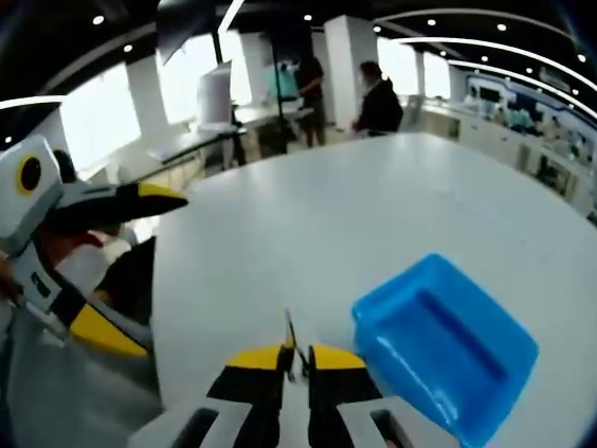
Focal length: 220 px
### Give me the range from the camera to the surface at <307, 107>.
2.14 m

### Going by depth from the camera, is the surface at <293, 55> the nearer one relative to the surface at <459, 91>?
yes

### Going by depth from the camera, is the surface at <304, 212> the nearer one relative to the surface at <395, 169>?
yes

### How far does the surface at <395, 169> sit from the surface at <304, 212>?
0.31 m

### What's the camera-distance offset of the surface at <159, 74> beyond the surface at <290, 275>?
2.36 m

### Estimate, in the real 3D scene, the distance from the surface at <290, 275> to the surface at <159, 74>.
4.25 m

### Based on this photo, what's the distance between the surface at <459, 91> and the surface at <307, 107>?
4.88 m

